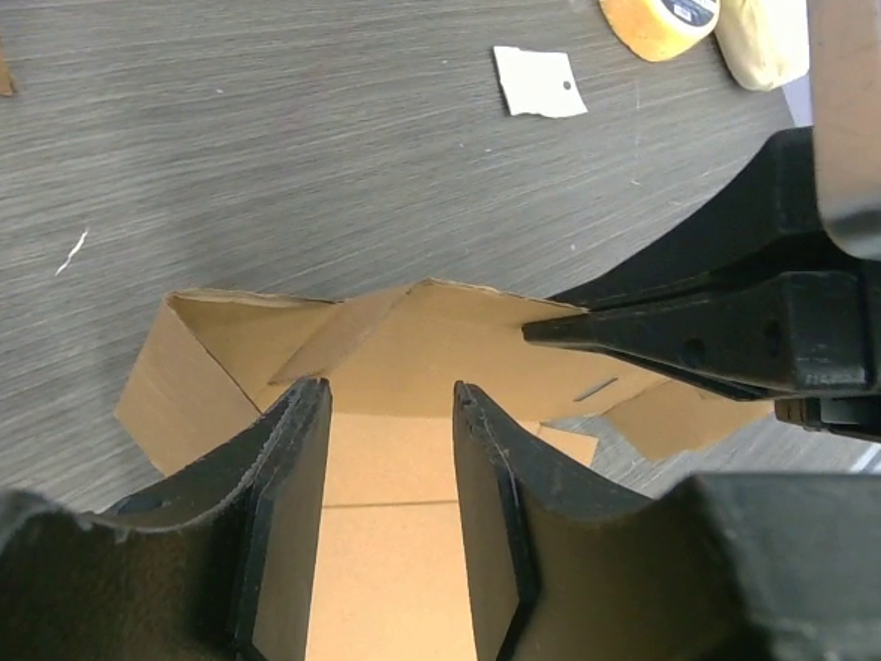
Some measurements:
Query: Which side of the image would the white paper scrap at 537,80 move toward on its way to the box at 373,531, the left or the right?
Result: left
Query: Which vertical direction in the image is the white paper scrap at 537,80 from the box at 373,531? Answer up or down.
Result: up
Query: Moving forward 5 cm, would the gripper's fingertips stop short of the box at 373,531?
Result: No.
